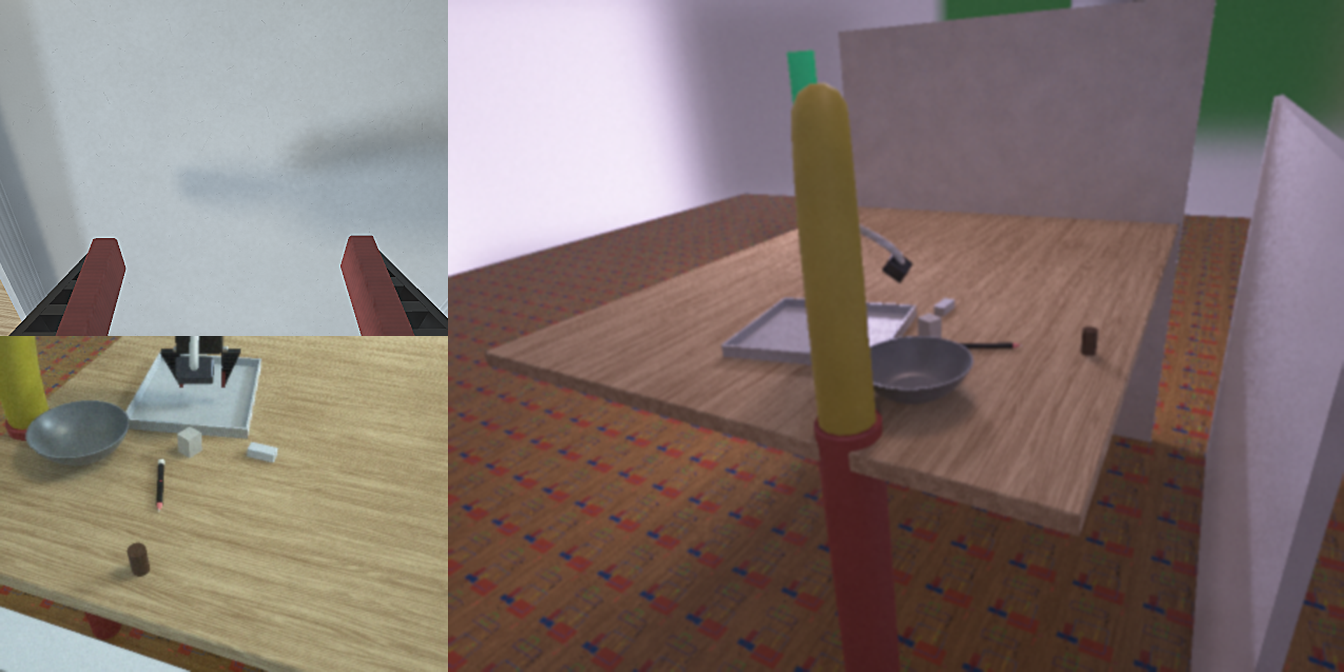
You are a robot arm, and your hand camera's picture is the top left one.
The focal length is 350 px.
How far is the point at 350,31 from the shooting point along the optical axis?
0.109m

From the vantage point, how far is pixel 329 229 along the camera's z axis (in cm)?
16.7

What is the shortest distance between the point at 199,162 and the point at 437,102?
9.1 centimetres

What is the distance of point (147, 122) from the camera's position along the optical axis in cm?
13.2

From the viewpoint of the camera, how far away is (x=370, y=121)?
0.129 metres

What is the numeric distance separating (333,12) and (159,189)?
0.317 ft

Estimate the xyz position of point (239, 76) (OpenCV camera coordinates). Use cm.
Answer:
(0.5, -3.2, 11.9)

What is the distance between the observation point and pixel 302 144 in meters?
0.137

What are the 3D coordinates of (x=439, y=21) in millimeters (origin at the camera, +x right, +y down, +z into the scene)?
(67, -46, 106)

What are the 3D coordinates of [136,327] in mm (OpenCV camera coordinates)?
(-56, 102, 229)

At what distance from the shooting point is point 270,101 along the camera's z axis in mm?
125

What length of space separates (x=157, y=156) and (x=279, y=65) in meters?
0.060

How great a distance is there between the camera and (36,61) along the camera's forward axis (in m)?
0.118

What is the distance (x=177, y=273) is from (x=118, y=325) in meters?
0.070

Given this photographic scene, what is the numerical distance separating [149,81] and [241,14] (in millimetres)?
39

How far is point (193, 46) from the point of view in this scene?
0.372 feet

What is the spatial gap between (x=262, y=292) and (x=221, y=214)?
67mm

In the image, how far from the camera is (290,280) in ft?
0.636
